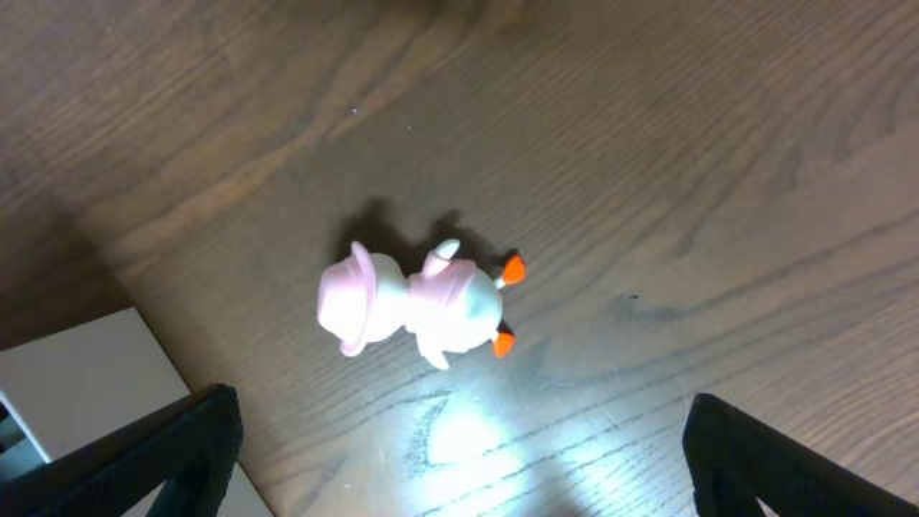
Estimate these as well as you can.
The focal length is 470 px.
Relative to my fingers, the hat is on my left.
